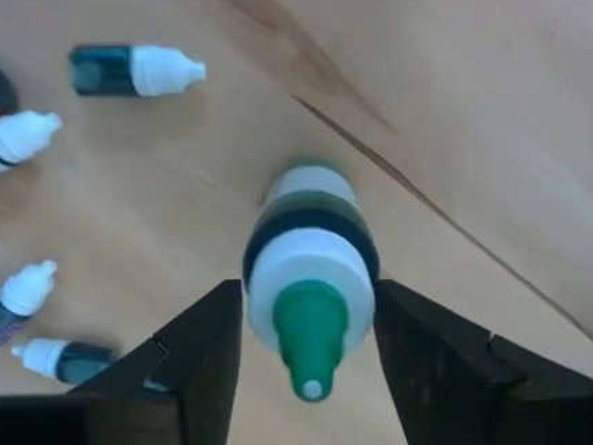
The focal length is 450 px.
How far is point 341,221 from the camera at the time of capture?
10.3cm

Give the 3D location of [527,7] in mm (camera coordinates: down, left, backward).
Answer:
(-77, -82, -163)

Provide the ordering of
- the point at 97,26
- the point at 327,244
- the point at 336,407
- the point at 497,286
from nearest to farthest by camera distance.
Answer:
1. the point at 327,244
2. the point at 97,26
3. the point at 497,286
4. the point at 336,407

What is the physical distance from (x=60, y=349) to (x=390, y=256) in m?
0.153

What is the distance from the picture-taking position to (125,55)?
156 mm

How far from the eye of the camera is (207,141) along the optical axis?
18.0 centimetres

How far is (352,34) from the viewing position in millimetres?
167

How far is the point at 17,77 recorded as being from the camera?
175 millimetres

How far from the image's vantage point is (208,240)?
0.630 ft

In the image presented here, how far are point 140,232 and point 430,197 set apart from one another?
0.405 ft

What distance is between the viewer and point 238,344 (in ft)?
0.307

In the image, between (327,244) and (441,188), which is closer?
(327,244)

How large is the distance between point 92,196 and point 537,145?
0.182 metres

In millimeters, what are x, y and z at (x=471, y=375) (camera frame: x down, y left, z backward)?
(24, -27, -70)

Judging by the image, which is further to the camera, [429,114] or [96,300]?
[96,300]

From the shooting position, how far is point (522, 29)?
16.5 cm

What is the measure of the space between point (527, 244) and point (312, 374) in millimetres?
149

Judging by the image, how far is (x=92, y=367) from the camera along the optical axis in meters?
0.193

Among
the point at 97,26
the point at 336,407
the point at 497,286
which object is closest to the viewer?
the point at 97,26

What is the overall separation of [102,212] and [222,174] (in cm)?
5.7

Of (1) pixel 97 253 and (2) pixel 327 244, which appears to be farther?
(1) pixel 97 253

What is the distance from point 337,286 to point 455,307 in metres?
0.127

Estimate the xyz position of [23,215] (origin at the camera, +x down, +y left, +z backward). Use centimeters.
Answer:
(-0.3, 12.1, -19.1)
